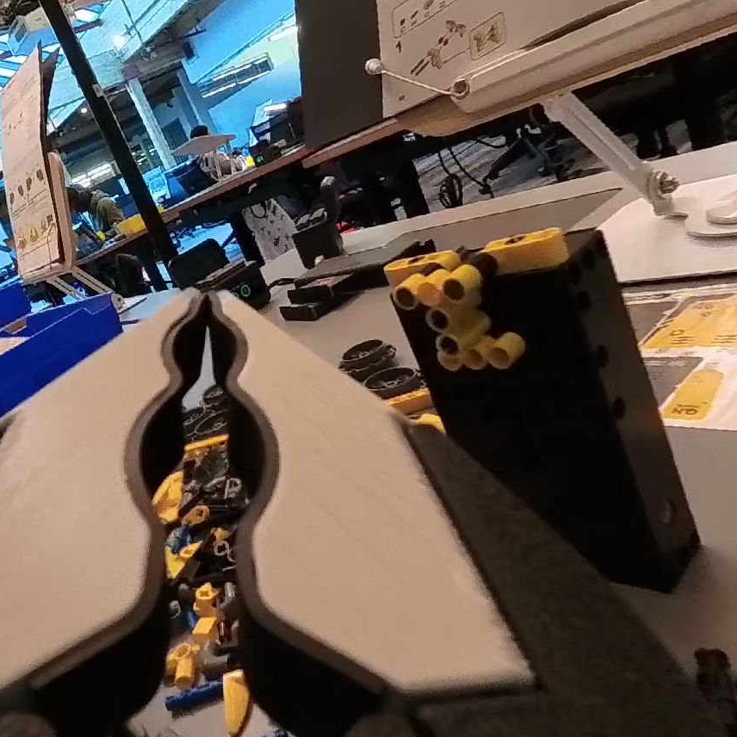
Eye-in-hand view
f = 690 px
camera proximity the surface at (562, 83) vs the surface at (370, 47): surface at (562, 83)
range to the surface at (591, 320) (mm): 196
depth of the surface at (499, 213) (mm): 736
